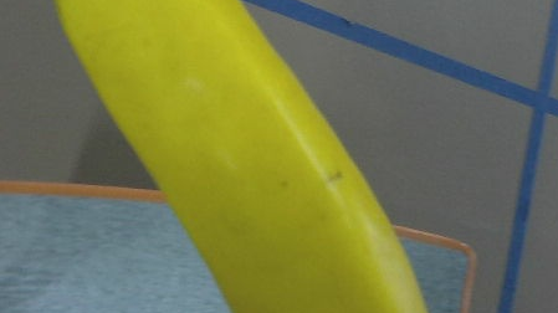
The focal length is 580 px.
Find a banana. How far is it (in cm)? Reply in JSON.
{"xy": [290, 231], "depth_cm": 11.4}
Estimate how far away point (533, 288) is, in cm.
33.5
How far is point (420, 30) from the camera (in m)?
0.31
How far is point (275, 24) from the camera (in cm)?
28.3
